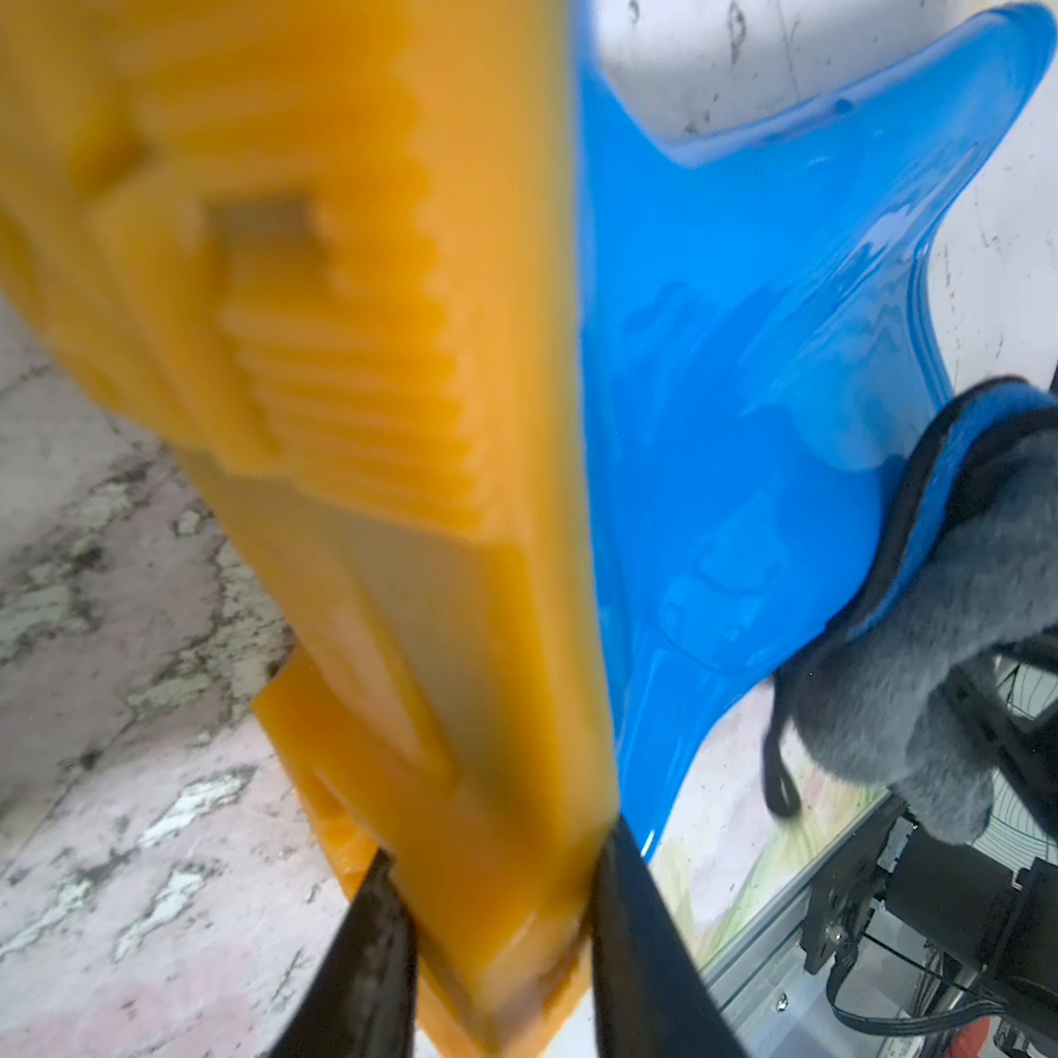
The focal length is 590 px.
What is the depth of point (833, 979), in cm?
40.0
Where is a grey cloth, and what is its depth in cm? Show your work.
Pixel: (992, 585)
Edges: (867, 783), (1013, 444)
Size in pixels = √((1013 − 867)² + (783 − 444)²) = 369 px
Physical size ≈ 11.8 cm
Distance from the camera = focal length × physical size ÷ size in pixels = 590 × 11.8 ÷ 369 = 18.9 cm
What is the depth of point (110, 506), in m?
0.08
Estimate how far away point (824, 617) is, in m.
0.20
